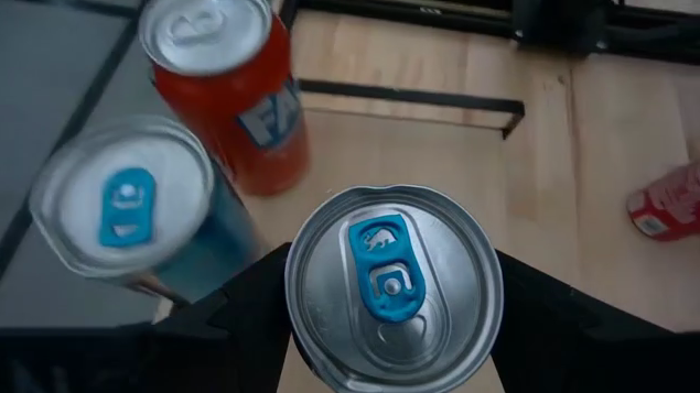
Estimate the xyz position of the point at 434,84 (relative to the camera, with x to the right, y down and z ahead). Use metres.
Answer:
(0.112, -0.148, 0.470)

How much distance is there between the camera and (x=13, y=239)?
4.030 feet

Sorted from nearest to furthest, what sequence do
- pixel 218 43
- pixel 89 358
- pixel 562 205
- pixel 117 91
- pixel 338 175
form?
1. pixel 89 358
2. pixel 218 43
3. pixel 338 175
4. pixel 562 205
5. pixel 117 91

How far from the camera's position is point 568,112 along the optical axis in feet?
1.49

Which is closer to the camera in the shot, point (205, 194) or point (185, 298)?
point (205, 194)

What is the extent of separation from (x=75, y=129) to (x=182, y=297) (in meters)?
1.69

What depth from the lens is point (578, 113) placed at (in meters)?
0.45

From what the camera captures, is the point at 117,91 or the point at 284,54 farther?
the point at 117,91

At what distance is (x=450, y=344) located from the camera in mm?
75

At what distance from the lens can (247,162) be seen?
19.9 cm

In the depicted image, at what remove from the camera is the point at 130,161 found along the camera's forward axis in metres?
0.11

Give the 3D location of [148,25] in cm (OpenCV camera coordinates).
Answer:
(-8.5, -7.2, 14.9)

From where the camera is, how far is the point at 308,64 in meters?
0.48

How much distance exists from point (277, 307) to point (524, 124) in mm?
451

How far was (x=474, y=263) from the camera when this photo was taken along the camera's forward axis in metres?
0.08

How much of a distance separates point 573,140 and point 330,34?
350 mm

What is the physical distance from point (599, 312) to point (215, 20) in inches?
6.26

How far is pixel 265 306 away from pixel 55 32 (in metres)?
2.18

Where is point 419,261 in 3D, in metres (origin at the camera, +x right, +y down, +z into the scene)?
(0.016, 0.015, 0.080)

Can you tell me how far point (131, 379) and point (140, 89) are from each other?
177.3 cm

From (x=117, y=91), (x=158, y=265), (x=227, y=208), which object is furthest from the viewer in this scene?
(x=117, y=91)

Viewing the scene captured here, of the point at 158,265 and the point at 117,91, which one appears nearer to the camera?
the point at 158,265

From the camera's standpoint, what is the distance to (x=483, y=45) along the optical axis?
49.6 centimetres
